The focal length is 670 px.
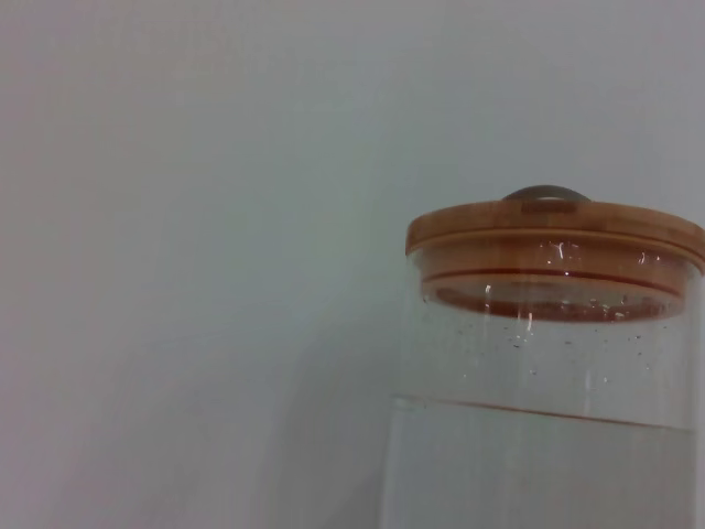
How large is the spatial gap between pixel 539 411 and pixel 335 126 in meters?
0.27

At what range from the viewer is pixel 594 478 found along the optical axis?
0.963 ft

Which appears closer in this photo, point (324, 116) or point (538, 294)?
point (538, 294)

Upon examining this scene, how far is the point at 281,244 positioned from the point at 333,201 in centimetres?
4.9

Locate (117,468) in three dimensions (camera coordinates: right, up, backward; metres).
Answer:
(-0.139, -0.123, -0.413)

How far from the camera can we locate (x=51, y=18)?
0.47 meters

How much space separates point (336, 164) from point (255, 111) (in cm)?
6.9

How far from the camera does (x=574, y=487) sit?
293mm

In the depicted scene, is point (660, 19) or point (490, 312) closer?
point (490, 312)

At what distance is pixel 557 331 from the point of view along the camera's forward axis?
318 millimetres

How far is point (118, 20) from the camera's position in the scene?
18.84 inches

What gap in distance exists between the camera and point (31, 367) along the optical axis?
1.371ft

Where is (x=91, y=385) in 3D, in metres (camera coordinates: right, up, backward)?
(-0.158, -0.073, -0.422)

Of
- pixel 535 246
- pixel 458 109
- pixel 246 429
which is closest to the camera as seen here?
pixel 535 246

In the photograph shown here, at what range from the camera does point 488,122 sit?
50.8cm

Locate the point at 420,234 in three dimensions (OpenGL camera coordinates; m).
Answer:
(0.038, 0.017, -0.341)

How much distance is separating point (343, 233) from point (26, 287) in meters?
0.21

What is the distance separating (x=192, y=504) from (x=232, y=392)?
7.0 centimetres

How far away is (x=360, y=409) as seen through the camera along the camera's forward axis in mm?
446

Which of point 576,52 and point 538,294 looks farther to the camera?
point 576,52

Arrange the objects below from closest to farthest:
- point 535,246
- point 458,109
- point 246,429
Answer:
point 535,246 → point 246,429 → point 458,109

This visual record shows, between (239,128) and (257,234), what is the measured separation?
0.257 feet

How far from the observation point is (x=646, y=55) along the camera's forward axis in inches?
21.34
